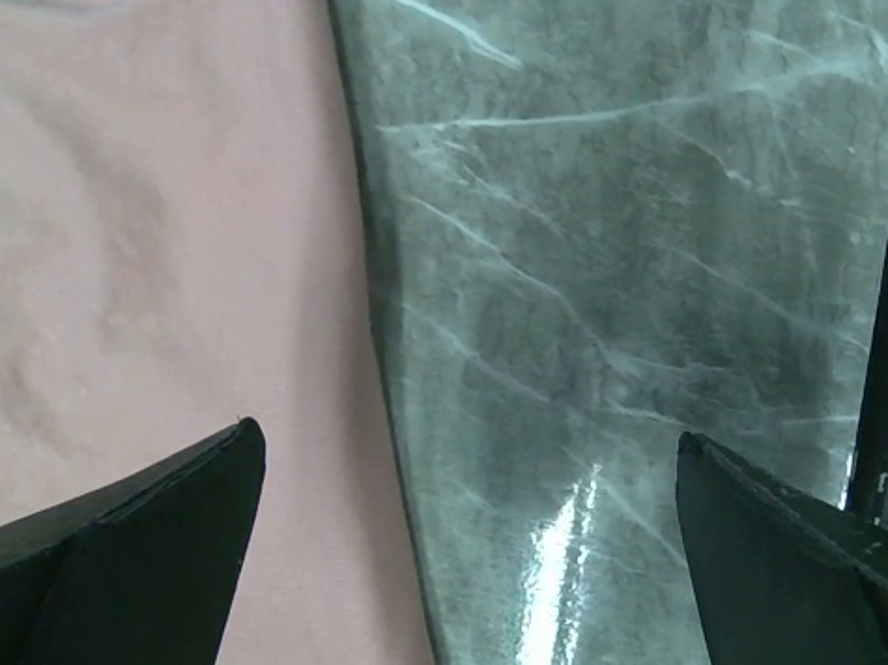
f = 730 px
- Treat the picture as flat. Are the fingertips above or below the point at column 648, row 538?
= above
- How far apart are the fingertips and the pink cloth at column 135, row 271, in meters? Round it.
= 0.15
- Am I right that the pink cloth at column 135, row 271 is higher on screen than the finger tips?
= yes
